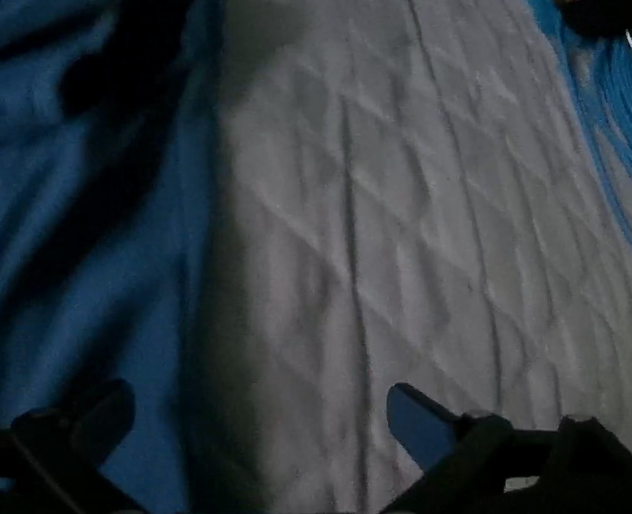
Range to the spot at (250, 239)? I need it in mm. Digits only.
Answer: 212
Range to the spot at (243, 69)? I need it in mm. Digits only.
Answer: 263
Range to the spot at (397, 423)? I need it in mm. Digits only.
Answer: 126
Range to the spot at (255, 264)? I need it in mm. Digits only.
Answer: 206
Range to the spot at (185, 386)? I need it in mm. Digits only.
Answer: 179
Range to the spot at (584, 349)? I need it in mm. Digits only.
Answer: 208
